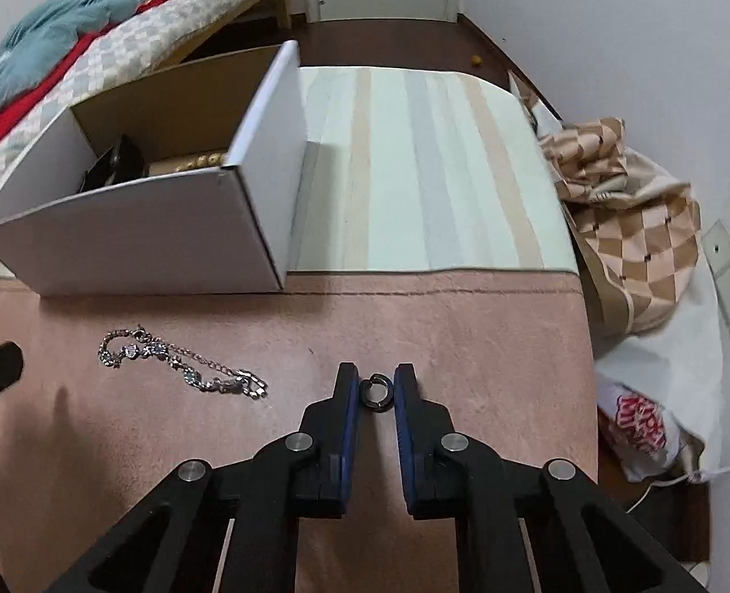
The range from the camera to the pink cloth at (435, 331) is 6 in.
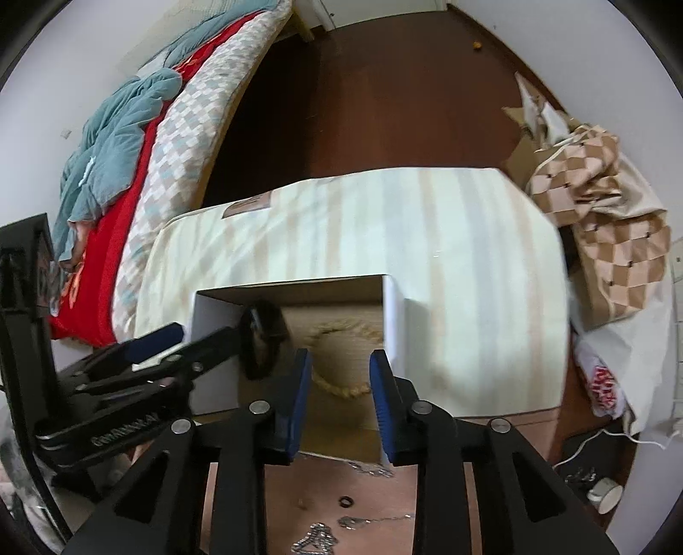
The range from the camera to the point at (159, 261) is 14 in.
